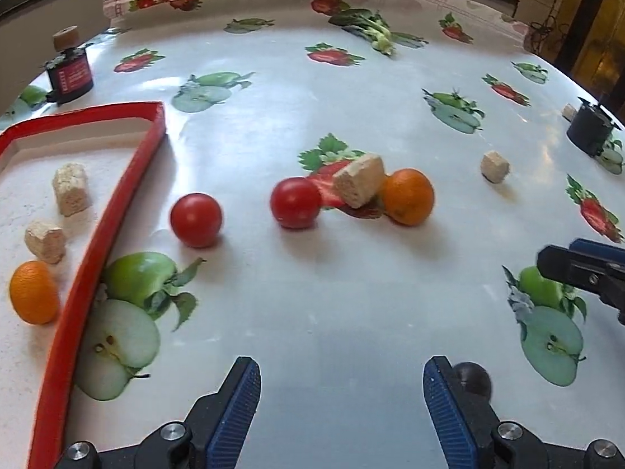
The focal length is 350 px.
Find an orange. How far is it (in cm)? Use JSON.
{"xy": [406, 193], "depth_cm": 20.7}
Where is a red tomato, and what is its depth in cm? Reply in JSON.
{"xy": [194, 219], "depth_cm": 17.7}
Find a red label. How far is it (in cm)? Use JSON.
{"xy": [79, 67], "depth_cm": 26.4}
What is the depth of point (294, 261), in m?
0.199
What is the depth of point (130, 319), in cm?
16.2
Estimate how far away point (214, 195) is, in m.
0.220
